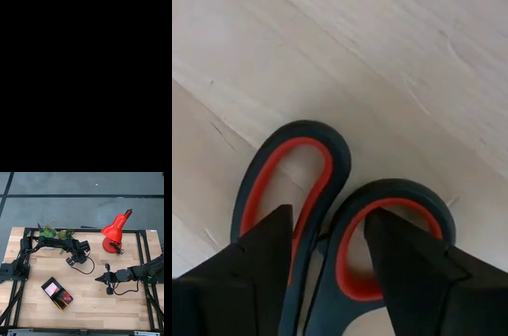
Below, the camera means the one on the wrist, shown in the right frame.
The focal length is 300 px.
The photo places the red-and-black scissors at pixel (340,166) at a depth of 3 in.
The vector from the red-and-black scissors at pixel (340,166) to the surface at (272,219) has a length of 1 in.
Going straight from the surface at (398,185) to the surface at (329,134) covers 1 in.
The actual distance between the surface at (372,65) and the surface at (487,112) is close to 1 in.
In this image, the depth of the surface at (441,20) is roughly 3 in.
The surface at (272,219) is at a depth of 3 in.
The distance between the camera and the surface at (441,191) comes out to 3 in.
